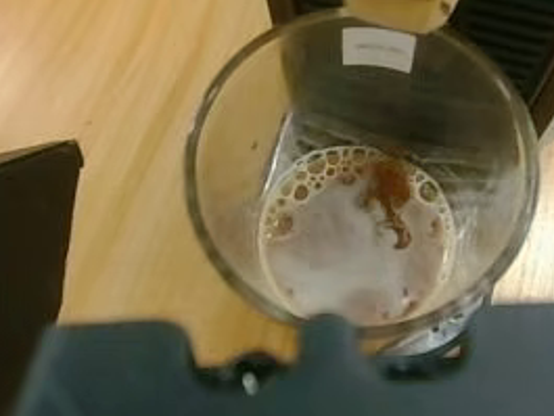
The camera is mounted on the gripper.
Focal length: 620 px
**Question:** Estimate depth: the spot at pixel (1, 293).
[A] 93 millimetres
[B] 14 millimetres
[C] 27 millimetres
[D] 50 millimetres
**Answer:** [A]

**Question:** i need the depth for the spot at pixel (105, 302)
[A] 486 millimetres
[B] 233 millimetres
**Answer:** [B]

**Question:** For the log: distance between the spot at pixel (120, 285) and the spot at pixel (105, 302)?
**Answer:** 8 millimetres.

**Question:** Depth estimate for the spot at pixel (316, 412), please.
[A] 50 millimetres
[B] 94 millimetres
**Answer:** [A]

